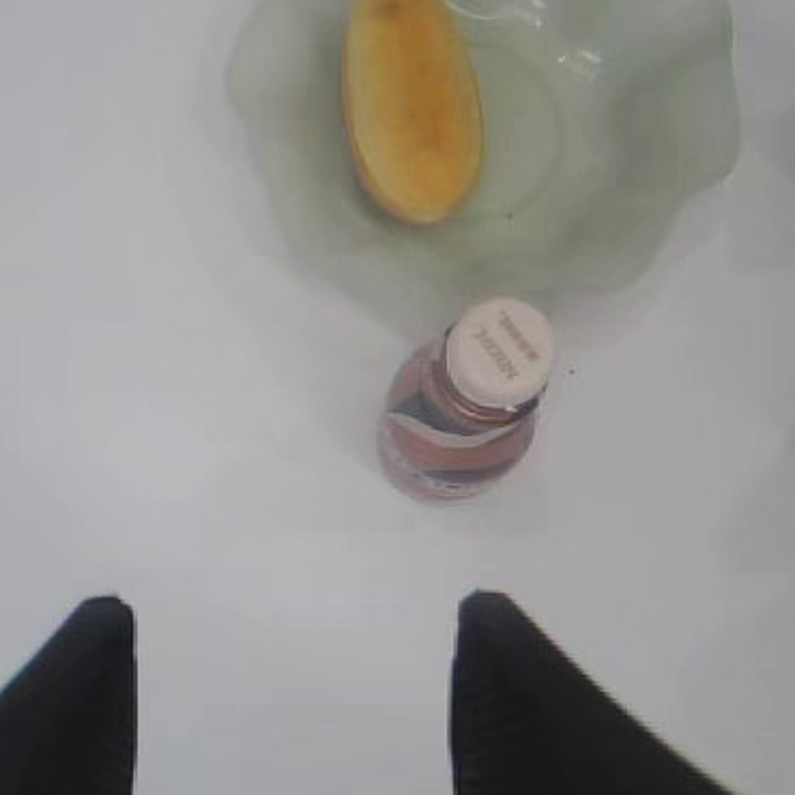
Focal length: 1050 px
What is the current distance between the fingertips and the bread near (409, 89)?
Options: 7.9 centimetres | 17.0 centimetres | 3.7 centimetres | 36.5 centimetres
36.5 centimetres
